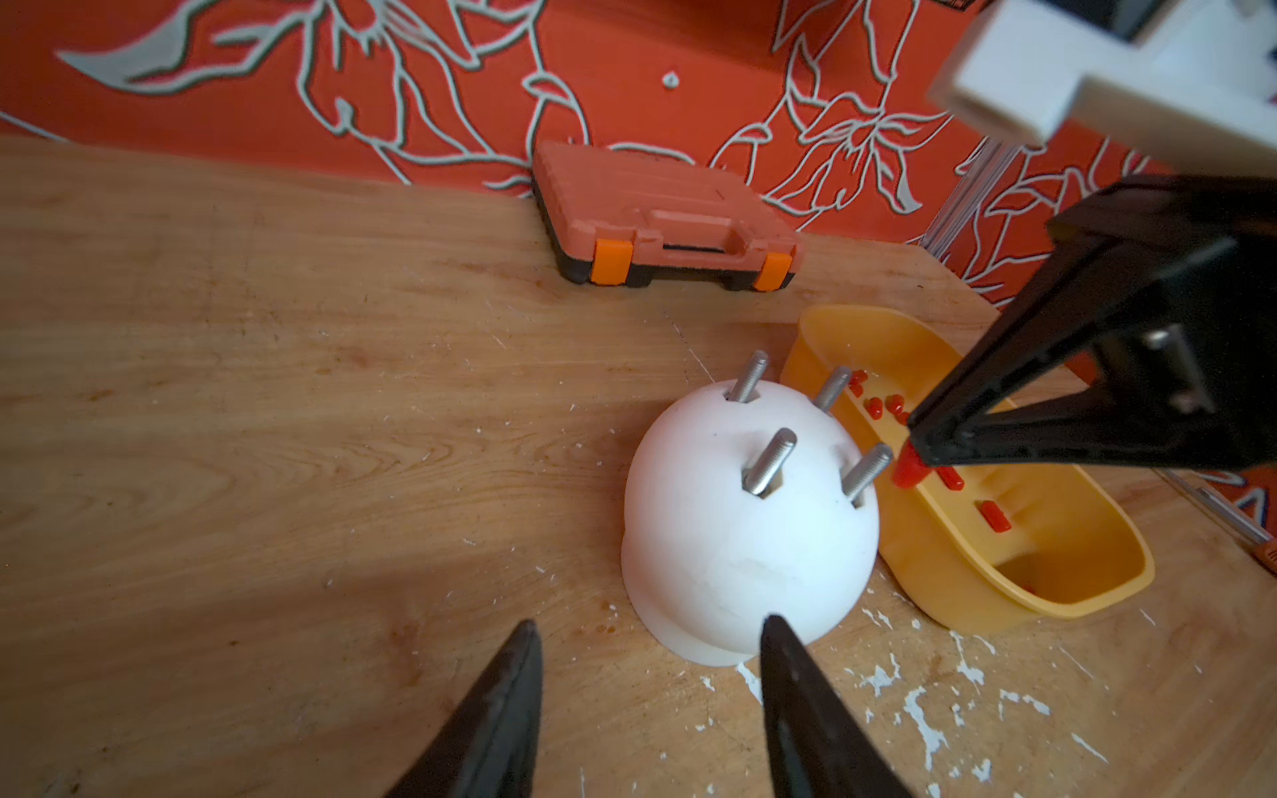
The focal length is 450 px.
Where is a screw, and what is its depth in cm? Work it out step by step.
Pixel: (782, 444)
Opposite edges: (747, 492), (793, 432)
Span in pixels = sqrt((793 - 747)**2 + (492 - 432)**2) = 76 px
Physical span ~ 2.7 cm
Distance = focal length * physical span / span in pixels = 450 * 2.7 / 76 = 16.0 cm
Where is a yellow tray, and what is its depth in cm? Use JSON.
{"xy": [1071, 560], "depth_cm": 30.6}
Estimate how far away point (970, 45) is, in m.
0.122
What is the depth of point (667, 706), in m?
0.206
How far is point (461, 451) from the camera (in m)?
0.267
